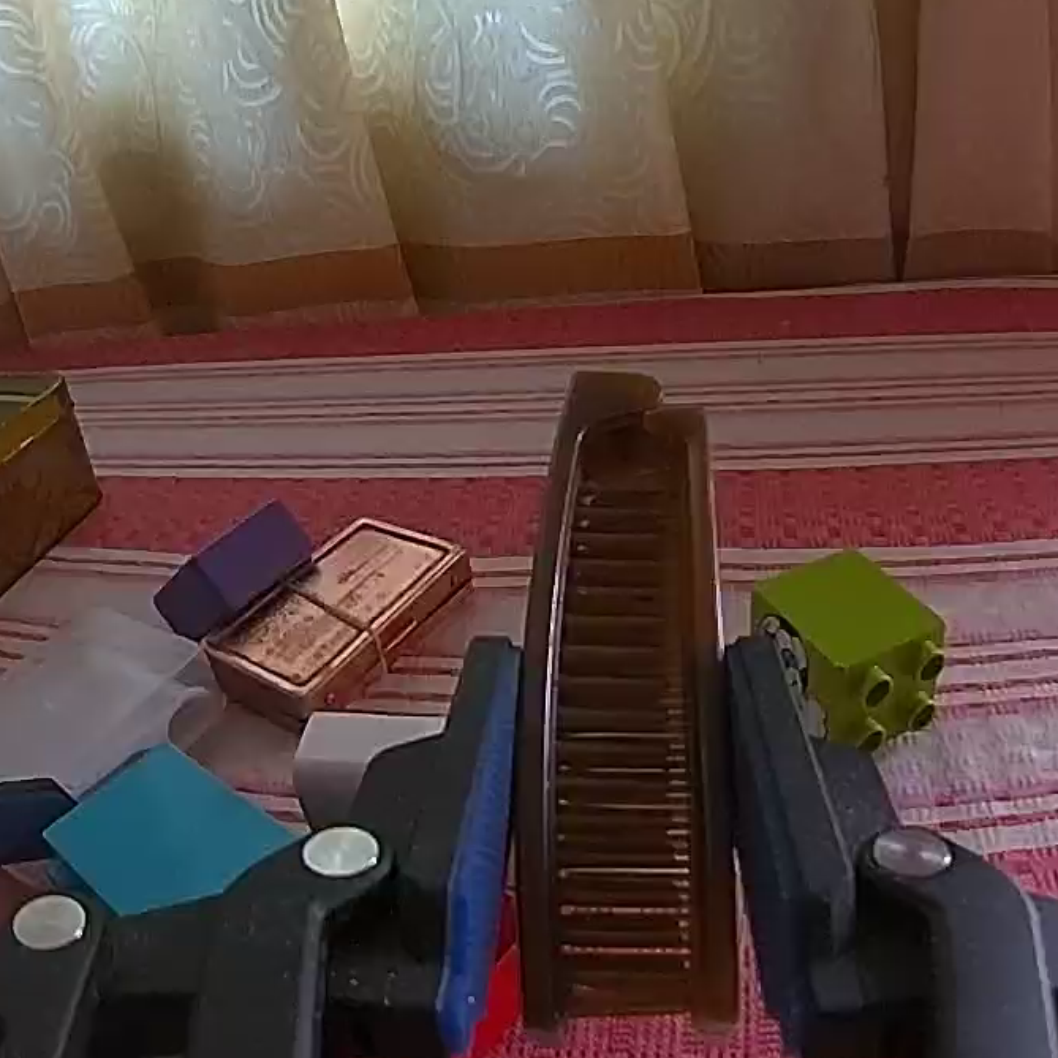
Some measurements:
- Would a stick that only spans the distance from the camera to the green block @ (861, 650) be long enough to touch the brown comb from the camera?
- yes
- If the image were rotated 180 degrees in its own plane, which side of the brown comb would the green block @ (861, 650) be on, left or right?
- left
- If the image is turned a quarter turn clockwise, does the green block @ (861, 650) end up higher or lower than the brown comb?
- lower
